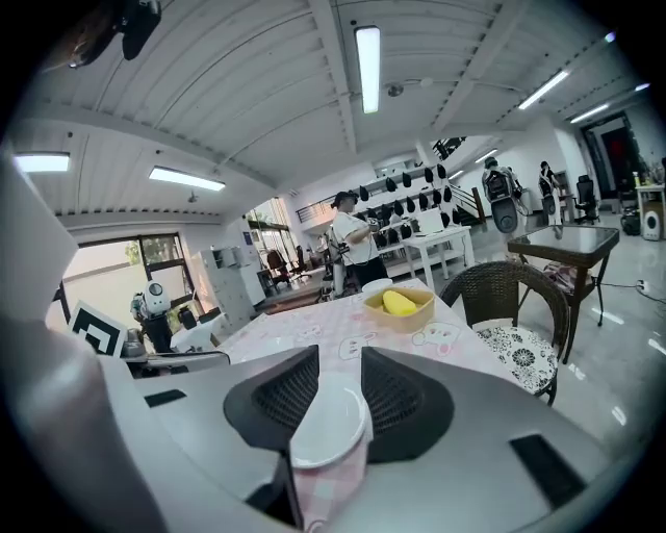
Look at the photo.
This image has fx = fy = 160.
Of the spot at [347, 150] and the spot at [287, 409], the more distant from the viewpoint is the spot at [347, 150].
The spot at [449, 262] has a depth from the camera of 8.5 ft.
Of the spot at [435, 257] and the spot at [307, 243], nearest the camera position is the spot at [435, 257].
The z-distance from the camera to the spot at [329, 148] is 9.0 ft.
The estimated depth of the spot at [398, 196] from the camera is 8.3 ft.
